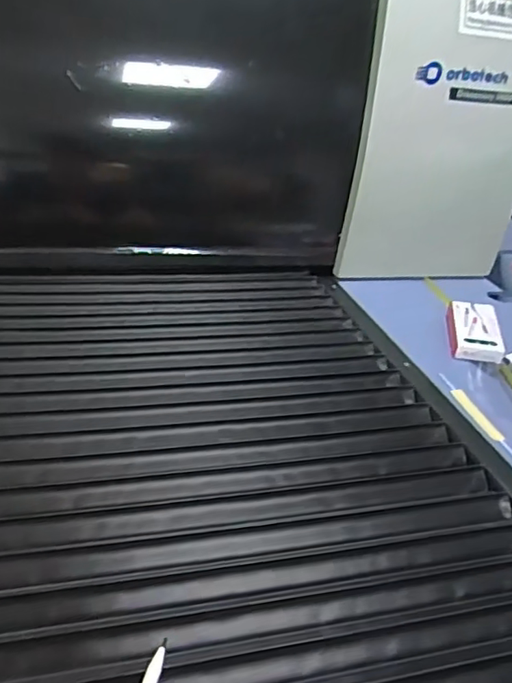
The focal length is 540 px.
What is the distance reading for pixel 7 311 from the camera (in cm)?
86.5

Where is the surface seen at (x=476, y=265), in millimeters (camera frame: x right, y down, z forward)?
(479, -156, 1274)

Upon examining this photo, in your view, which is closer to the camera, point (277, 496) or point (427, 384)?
point (277, 496)

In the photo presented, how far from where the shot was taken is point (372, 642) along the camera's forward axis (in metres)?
0.470

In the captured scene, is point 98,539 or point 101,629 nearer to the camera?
point 101,629

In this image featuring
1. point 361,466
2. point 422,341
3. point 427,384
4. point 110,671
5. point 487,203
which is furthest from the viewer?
point 487,203

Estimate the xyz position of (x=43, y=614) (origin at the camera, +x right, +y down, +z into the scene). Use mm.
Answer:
(-193, 248, 443)

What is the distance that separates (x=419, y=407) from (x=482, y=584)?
0.270 meters

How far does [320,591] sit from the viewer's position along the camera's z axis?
0.510 meters

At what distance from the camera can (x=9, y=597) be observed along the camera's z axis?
45.1 cm

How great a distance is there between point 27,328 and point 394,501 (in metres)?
0.607

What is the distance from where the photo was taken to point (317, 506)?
2.011ft

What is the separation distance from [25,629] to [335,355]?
623 millimetres

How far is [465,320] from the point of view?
0.968m

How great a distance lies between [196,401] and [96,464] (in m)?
0.187

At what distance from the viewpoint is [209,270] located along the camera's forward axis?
101.0cm

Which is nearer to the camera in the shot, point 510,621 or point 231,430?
point 510,621

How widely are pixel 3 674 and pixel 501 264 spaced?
1.685 m

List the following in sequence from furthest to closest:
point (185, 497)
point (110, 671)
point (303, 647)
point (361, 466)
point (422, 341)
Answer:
point (422, 341) → point (361, 466) → point (185, 497) → point (303, 647) → point (110, 671)

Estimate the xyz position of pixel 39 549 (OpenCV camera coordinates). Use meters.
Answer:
(-0.218, 0.209, 0.499)

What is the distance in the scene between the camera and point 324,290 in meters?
1.065

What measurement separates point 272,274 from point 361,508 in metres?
0.588

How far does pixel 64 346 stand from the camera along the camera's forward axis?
33.18 inches
